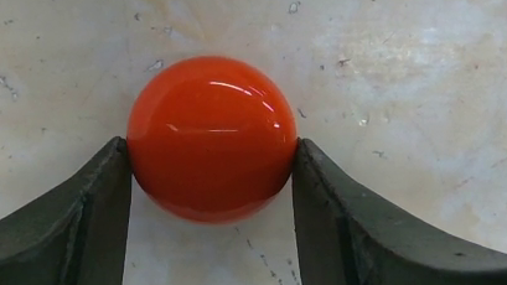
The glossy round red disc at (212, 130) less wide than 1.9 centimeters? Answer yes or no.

no

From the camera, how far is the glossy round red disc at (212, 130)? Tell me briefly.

The range from the camera to the glossy round red disc at (212, 130) is 5.1 inches.

